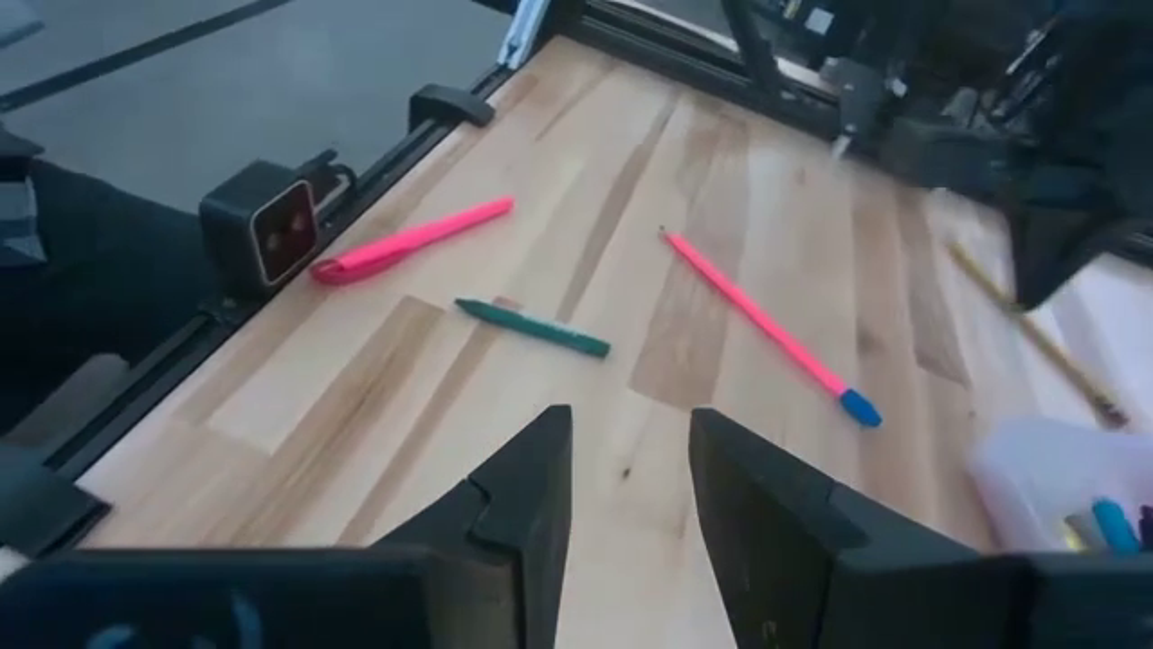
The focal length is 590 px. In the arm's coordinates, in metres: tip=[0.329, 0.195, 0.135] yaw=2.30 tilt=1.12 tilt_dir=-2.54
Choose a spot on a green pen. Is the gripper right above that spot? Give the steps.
Green pen: pixel (537, 329)
Spot straight below the gripper: (500, 646)
Error right in the image ≈ 0.005 m
Error up in the image ≈ 0.158 m
Image right, in the arm's axes = (cos(yaw), sin(yaw)) = (cos(2.30), sin(2.30)) = (-0.666, 0.746)
Image up, in the arm's axes = (-sin(yaw), cos(yaw)) = (-0.746, -0.666)
Move = error right · image right + error up · image up = 0.005 · (-0.666, 0.746) + 0.158 · (-0.746, -0.666) = (-0.121, -0.101) m
Target = tip + move = (0.329, 0.195) + (-0.121, -0.101) = (0.208, 0.094) m
Length of the move = √((-0.121)² + (-0.101)²) = 0.158 m
Lined up (within 0.02 m)? 0.158 ≥ 0.02, so no
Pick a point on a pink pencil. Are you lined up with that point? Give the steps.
Pink pencil: pixel (766, 332)
Spot straight below the gripper: (500, 646)
Error right in the image ≈ 0.152 m
Error up in the image ≈ 0.189 m
Image right, in the arm's axes = (cos(yaw), sin(yaw)) = (cos(2.30), sin(2.30)) = (-0.666, 0.746)
Image up, in the arm's axes = (-sin(yaw), cos(yaw)) = (-0.746, -0.666)
Move = error right · image right + error up · image up = 0.152 · (-0.666, 0.746) + 0.189 · (-0.746, -0.666) = (-0.242, -0.012) m
Target = tip + move = (0.329, 0.195) + (-0.242, -0.012) = (0.087, 0.183) m
Length of the move = √((-0.242)² + (-0.012)²) = 0.242 m
Lined up (within 0.02 m)? 0.242 ≥ 0.02, so no
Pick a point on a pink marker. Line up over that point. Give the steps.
Pink marker: pixel (413, 242)
Spot straight below the gripper: (500, 646)
Error right in the image ≈ -0.071 m
Error up in the image ≈ 0.207 m
Image right, in the arm's axes = (cos(yaw), sin(yaw)) = (cos(2.30), sin(2.30)) = (-0.666, 0.746)
Image up, in the arm's axes = (-sin(yaw), cos(yaw)) = (-0.746, -0.666)
Move = error right · image right + error up · image up = -0.071 · (-0.666, 0.746) + 0.207 · (-0.746, -0.666) = (-0.107, -0.191) m
Target = tip + move = (0.329, 0.195) + (-0.107, -0.191) = (0.222, 0.004) m
Length of the move = √((-0.107)² + (-0.191)²) = 0.219 m
Lined up to begin with (within 0.02 m)? 0.219 ≥ 0.02, so no
